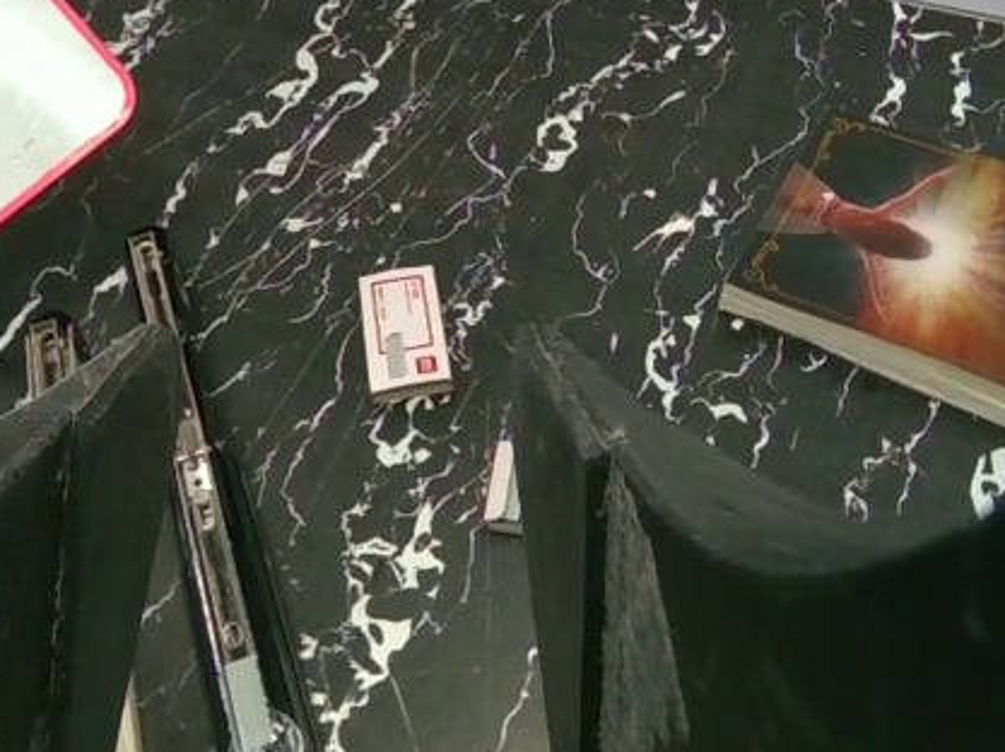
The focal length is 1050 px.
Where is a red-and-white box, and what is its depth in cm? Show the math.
Pixel: (403, 304)
Edge pixels: (365, 338), (442, 329)
Size in the image = √((442 − 365)² + (338 − 329)²) = 78 px
Actual size ≈ 3.8 cm
Distance from the camera = focal length × actual size / size in the image = 1050 × 3.8 / 78 = 51.2 cm
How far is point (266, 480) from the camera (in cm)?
48.3
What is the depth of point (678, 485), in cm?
8.7
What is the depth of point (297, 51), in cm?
66.8
